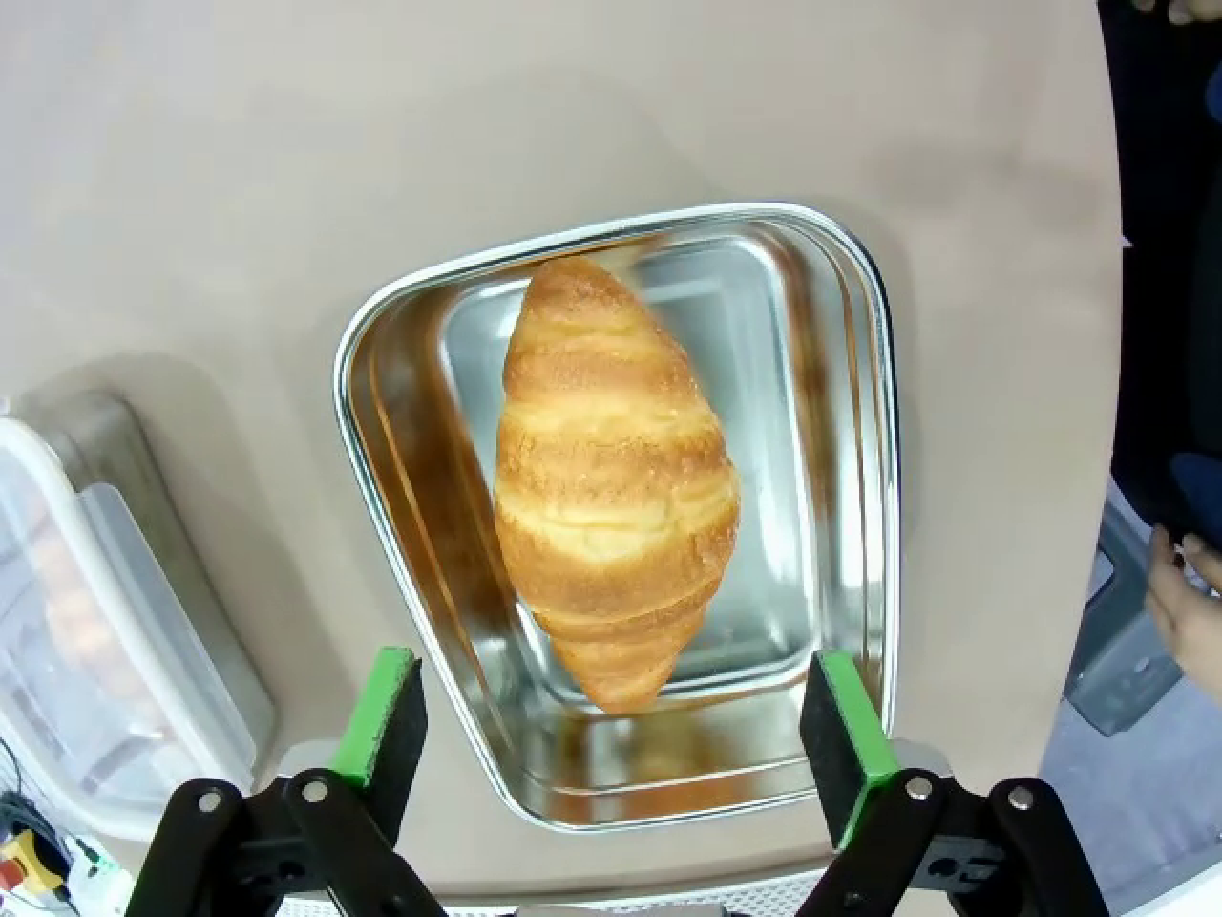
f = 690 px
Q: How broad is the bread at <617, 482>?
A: Around 65 millimeters, I'd say.
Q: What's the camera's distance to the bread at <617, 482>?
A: I'd estimate 168 millimeters.
